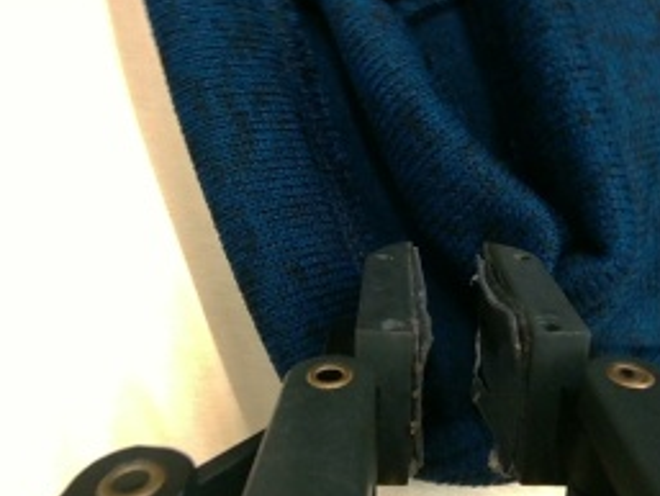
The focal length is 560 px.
What's the camera depth reading for pixel column 191, row 386? I need it in mm.
=> 113 millimeters.
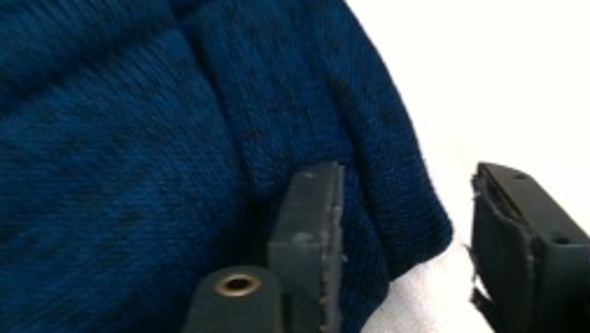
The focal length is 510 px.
What's the camera depth reading for pixel column 150, row 180? I need it in mm.
=> 108 millimeters.
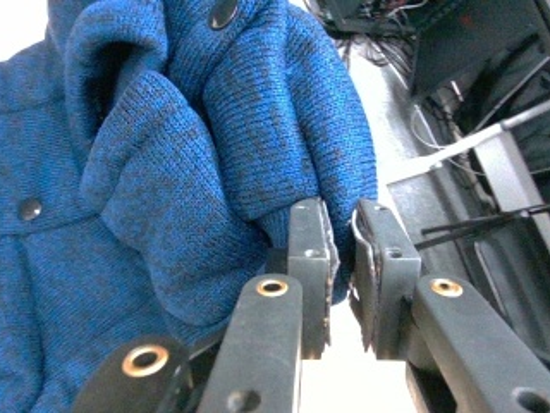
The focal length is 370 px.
What's the camera depth reading for pixel column 36, row 148? I need it in mm.
=> 217 millimeters.
